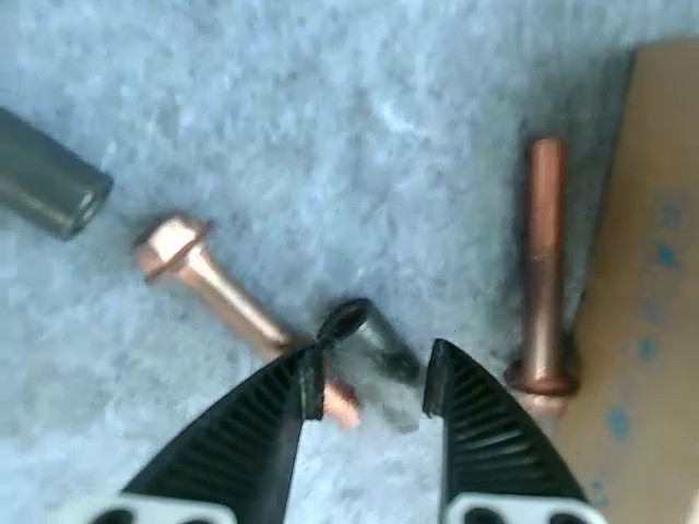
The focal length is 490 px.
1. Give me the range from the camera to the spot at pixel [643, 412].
113 mm
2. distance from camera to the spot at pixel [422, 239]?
124 mm
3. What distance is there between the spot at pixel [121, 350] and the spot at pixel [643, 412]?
125 mm
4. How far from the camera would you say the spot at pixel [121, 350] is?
123 mm
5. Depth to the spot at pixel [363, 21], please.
106 mm
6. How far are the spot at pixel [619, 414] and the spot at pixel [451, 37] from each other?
98 mm
